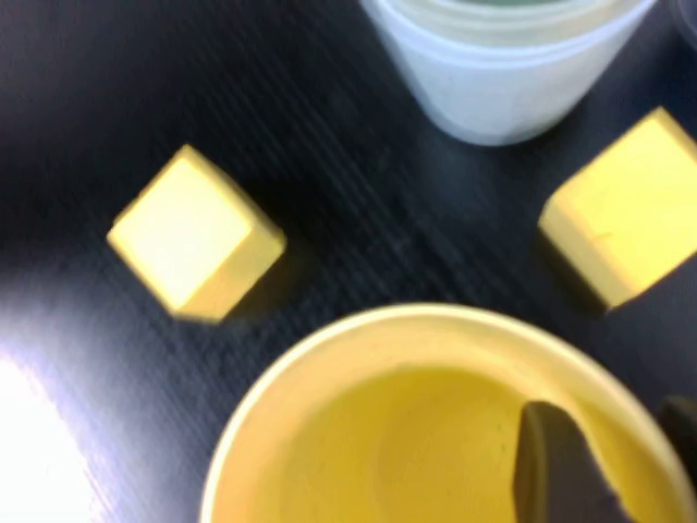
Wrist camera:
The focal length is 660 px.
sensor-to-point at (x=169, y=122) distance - 27.7 cm
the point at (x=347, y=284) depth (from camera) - 25.4 cm
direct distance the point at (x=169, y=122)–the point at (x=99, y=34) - 5.4 cm
